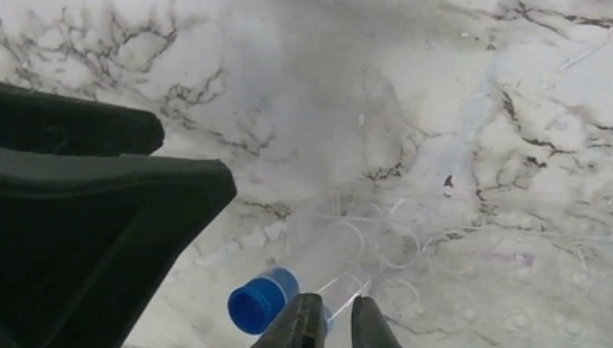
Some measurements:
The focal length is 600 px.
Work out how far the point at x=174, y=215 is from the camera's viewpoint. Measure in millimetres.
I'd say 178 millimetres.
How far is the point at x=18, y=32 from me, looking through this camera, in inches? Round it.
That's 11 inches.
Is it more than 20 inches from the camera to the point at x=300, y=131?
No
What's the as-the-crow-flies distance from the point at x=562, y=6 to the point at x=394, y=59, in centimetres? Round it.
6 centimetres or so.
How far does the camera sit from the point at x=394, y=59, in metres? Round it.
Looks like 0.21 metres.
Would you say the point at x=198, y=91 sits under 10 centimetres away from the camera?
No
